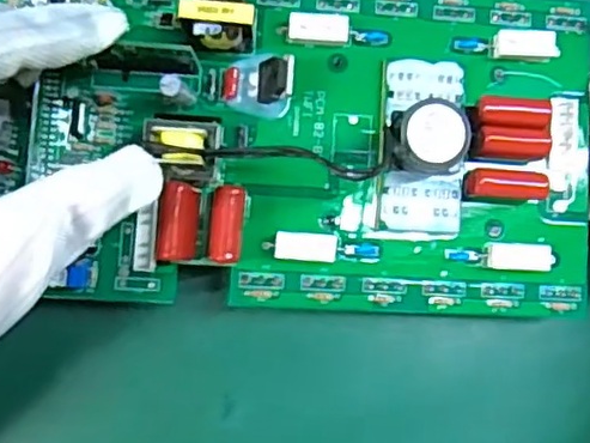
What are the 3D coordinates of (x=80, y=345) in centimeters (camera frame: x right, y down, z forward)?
(-8.3, 4.8, 30.4)

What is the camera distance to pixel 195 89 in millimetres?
285

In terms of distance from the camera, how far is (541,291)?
0.284 meters

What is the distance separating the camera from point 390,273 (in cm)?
28.4

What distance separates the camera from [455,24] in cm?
28.9

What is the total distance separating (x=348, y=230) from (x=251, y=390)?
7.9 cm

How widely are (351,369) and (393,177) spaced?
0.269 ft

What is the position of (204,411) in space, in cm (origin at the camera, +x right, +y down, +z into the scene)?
(-3.6, 7.5, 30.8)

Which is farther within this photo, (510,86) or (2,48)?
(510,86)

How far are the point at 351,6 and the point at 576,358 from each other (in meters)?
0.174

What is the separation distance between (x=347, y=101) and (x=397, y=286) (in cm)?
7.3

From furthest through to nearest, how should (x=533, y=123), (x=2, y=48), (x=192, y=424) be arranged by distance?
(x=192, y=424) → (x=533, y=123) → (x=2, y=48)

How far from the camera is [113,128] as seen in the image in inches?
11.24

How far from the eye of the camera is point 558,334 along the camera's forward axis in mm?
314

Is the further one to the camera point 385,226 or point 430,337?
point 430,337

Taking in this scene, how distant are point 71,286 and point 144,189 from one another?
6.4 centimetres

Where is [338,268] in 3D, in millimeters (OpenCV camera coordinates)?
(17, 18, 284)

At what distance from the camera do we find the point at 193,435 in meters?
0.307

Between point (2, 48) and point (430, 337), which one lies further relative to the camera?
point (430, 337)

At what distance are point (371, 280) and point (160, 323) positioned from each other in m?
0.087

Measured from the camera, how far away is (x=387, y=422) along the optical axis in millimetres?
306

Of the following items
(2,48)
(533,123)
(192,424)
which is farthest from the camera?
(192,424)

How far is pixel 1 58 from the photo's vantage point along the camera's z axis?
8.50 inches
